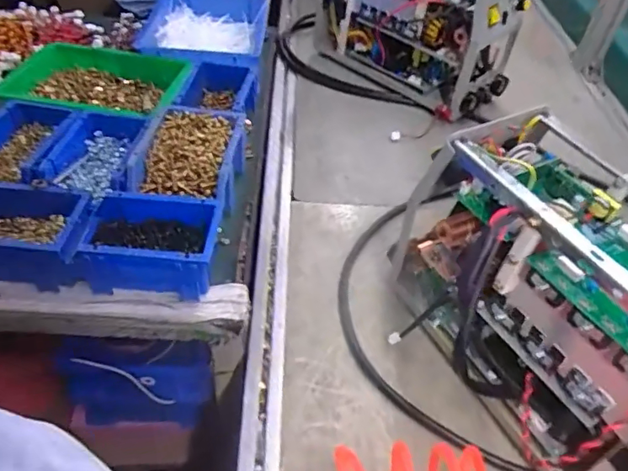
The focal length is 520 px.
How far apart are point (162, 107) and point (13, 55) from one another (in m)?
0.398

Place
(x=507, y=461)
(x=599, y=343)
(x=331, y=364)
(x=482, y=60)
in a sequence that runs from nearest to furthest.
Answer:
(x=599, y=343) → (x=507, y=461) → (x=331, y=364) → (x=482, y=60)

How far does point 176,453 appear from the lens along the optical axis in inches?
32.80

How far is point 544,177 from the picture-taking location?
1.673ft

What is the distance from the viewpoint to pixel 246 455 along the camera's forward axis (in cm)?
50.3

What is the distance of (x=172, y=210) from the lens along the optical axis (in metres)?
0.613

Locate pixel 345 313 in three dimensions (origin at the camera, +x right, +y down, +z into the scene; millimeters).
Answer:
(38, 94, 624)

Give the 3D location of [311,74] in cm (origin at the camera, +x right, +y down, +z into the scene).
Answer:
(-0.6, -32.0, 102.9)

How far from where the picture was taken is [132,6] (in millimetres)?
1398

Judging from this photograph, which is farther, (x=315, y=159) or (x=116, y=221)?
(x=315, y=159)

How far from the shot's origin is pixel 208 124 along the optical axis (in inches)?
28.44

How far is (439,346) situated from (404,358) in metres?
0.049

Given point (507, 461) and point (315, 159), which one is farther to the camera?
point (315, 159)

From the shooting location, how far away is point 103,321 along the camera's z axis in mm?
571

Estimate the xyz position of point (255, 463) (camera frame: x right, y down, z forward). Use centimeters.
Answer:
(-5.6, 22.0, 50.0)

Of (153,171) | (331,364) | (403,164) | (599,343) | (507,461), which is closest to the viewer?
(599,343)

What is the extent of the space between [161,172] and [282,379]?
0.306 metres

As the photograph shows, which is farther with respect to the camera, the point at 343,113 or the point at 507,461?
the point at 343,113

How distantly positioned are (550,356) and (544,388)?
3.9cm

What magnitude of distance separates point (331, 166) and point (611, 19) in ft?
2.212

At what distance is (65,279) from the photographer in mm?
592

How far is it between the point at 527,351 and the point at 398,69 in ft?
2.228

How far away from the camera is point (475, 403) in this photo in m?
0.558
